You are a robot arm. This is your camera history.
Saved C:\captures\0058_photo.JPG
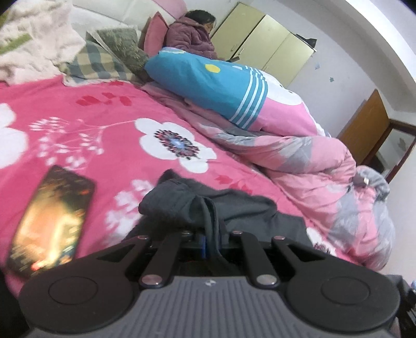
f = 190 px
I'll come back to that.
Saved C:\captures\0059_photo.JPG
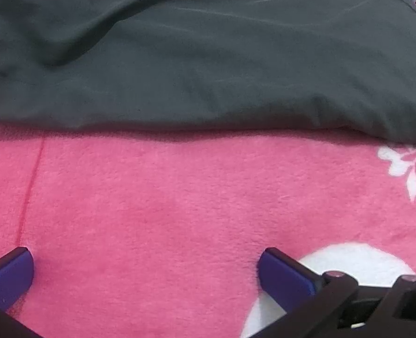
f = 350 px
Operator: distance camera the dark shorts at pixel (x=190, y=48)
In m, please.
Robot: 0.21 m
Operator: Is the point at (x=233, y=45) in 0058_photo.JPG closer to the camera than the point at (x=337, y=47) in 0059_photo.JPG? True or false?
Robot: False
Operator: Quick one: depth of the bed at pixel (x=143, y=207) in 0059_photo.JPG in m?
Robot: 0.16 m
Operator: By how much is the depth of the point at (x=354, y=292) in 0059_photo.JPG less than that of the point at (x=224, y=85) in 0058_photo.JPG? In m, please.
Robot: 0.52 m
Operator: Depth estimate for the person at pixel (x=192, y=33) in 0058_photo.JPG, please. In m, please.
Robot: 0.94 m
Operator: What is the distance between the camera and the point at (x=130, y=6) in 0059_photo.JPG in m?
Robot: 0.22 m
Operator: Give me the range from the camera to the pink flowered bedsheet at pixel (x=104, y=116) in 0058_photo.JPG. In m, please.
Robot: 0.39 m
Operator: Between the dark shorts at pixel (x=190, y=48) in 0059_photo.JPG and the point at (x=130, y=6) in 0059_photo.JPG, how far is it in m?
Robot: 0.06 m
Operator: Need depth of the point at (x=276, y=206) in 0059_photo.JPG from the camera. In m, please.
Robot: 0.16 m
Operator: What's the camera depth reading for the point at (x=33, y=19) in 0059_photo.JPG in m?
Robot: 0.19 m
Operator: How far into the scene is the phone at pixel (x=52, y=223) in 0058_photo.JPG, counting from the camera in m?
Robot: 0.15 m
